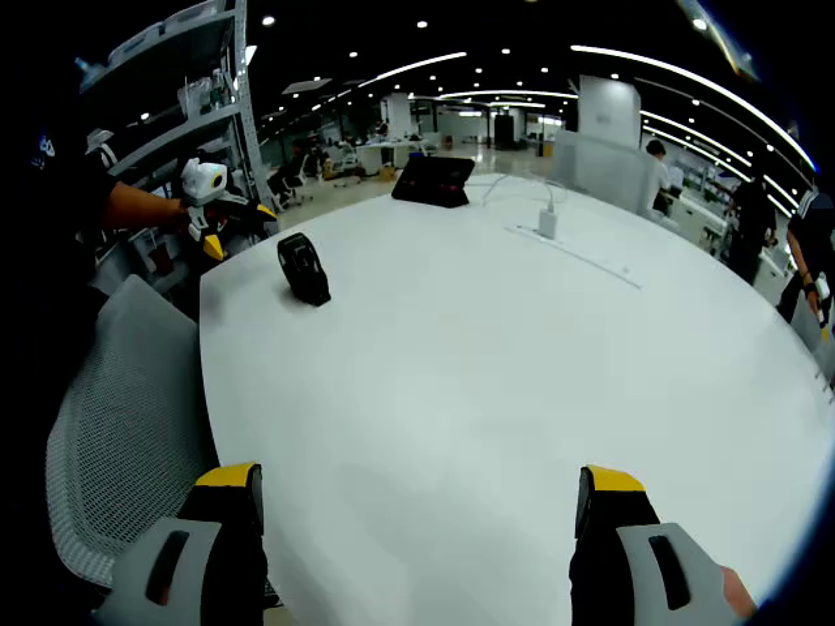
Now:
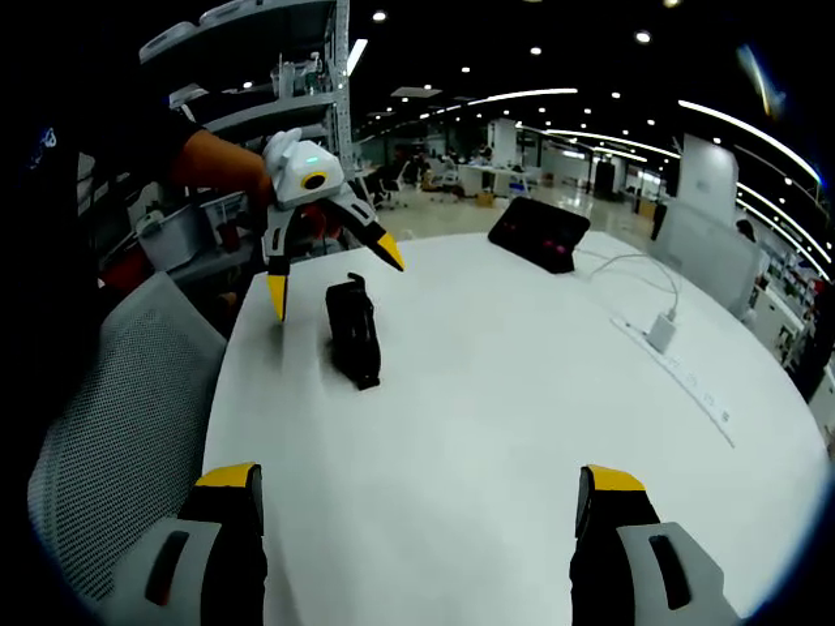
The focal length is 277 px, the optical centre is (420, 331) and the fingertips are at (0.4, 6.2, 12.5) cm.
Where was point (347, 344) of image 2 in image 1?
[301, 277]
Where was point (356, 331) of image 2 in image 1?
[307, 261]
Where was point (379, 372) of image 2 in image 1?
[329, 290]
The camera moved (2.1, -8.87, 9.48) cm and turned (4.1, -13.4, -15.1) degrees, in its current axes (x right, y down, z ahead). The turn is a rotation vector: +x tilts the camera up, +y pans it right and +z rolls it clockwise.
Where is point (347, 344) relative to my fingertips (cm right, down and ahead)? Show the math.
Same point in image 1: (301, 277)
Lens distortion: too large to triangulate
Estimated depth ≈ 27.8 cm
Right of the camera ≈ -7.5 cm
Down from the camera ≈ 1.4 cm
From the fingertips = (right, down, depth) - fingertips = (-7.5, 1.4, 27.8) - (0.4, 6.2, 12.5) = (-7.9, -4.8, 15.3) cm
If I closed now, would that point be between the fingertips? no
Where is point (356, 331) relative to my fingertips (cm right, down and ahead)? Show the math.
Same point in image 1: (307, 261)
Lens distortion: too large to triangulate
Estimated depth ≈ 28.0 cm
Right of the camera = (x - centre x) · depth / focal length = (356 - 420) · 28.0 / 277 = -6.5 cm
Down from the camera = (y - centre y) · depth / focal length = (331 - 331) · 28.0 / 277 = 0.0 cm
From the fingertips = (right, down, depth) - fingertips = (-6.5, 0.0, 28.0) - (0.4, 6.2, 12.5) = (-6.9, -6.2, 15.5) cm
If I closed now, would that point be between the fingertips? no
